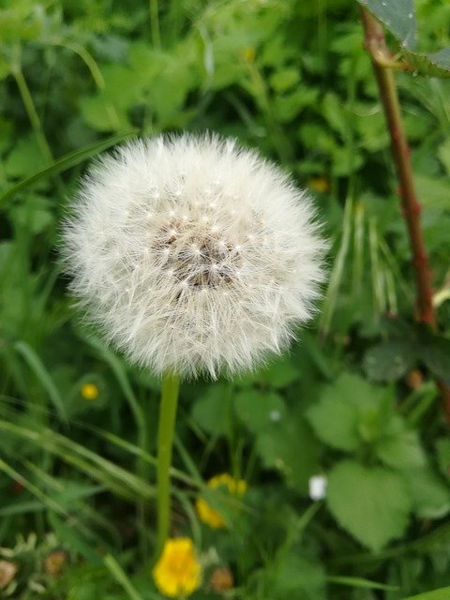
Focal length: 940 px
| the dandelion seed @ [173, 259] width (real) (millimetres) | 49 |
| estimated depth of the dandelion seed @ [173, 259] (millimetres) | 173 |
